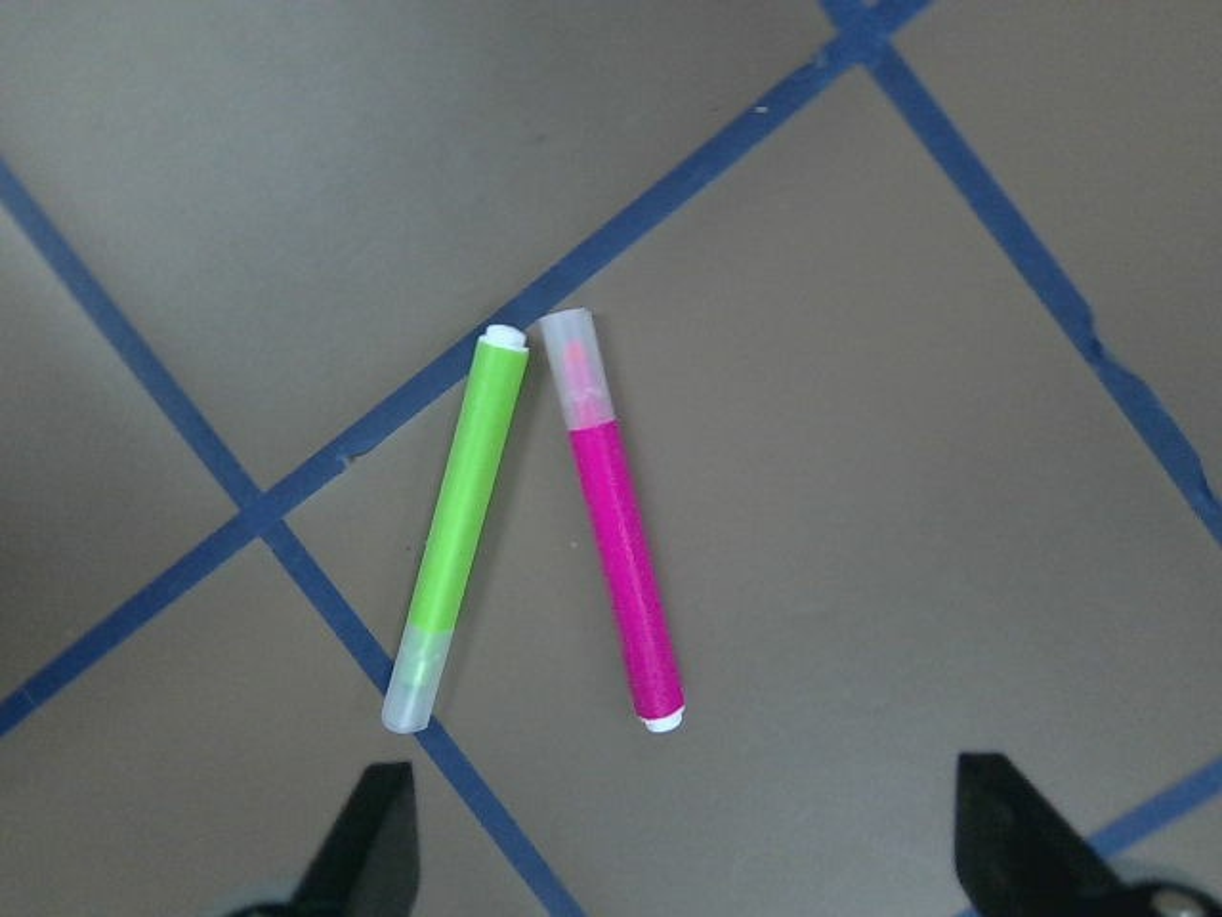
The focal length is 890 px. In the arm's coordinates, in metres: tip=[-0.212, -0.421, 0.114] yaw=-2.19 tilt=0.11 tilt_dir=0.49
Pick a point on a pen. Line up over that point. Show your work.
Pen: pixel (569, 339)
Going straight down, the gripper lands at: (690, 614)
Gap right in the image ≈ -0.035 m
Gap up in the image ≈ 0.087 m
Image right, in the arm's axes = (cos(yaw), sin(yaw)) = (cos(-2.19), sin(-2.19)) = (-0.580, -0.814)
Image up, in the arm's axes = (-sin(yaw), cos(yaw)) = (0.814, -0.580)
Move = gap right × image right + gap up × image up = -0.035 × (-0.580, -0.814) + 0.087 × (0.814, -0.580) = (0.091, -0.022) m
Goal = tip + move = (-0.212, -0.421) + (0.091, -0.022) = (-0.121, -0.443) m
Distance to move = √(0.091² + (-0.022)²) = 0.094 m
Lined up already (within 0.02 m)? 0.094 ≥ 0.02, so no
